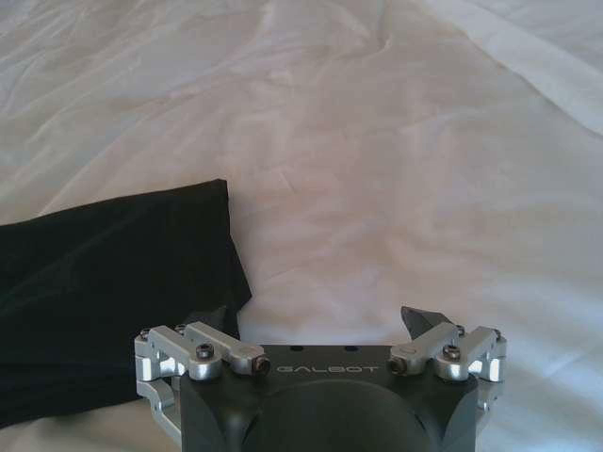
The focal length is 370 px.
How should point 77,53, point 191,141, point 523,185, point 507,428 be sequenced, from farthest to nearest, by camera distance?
point 77,53
point 191,141
point 523,185
point 507,428

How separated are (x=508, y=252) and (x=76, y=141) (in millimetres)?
441

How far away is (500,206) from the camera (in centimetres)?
26.1

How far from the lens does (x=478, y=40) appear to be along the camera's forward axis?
0.441 m

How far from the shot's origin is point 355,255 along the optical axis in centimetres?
26.0

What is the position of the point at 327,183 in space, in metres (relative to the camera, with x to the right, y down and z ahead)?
(0.026, -0.039, 0.316)

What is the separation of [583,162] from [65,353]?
0.377 meters

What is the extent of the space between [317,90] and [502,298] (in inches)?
11.85

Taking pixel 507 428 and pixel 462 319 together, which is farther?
pixel 462 319

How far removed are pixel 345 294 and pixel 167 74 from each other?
0.433 m

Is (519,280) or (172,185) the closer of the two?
(519,280)

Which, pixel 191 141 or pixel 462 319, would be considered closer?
pixel 462 319

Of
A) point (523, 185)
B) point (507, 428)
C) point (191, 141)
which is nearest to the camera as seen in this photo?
point (507, 428)

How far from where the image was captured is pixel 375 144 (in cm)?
33.6

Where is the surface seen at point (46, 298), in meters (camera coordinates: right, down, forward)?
(-0.166, 0.046, 0.243)

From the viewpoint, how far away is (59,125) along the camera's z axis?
44.4 cm

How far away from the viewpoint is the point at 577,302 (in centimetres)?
20.1

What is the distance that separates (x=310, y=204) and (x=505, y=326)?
0.534 ft

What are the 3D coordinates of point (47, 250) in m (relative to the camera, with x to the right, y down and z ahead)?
(-0.192, 0.016, 0.281)

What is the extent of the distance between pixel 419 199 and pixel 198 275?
174mm

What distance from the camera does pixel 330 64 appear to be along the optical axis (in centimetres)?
45.4

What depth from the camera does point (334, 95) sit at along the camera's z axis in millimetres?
403

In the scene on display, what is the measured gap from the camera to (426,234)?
0.259 meters
